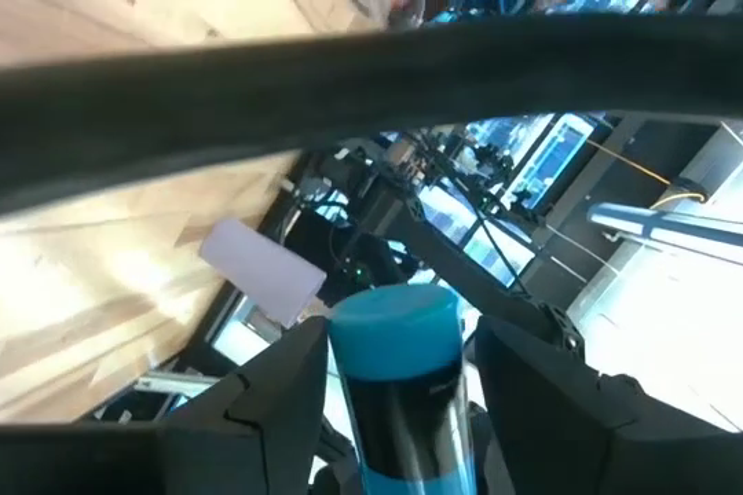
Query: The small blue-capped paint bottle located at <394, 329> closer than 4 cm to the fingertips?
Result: yes
